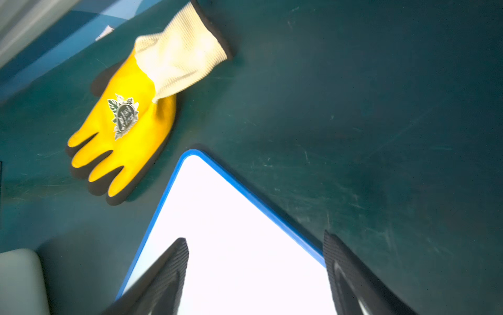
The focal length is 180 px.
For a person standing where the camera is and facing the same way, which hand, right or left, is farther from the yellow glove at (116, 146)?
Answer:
right
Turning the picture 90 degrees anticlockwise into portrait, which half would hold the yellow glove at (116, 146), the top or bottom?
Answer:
bottom
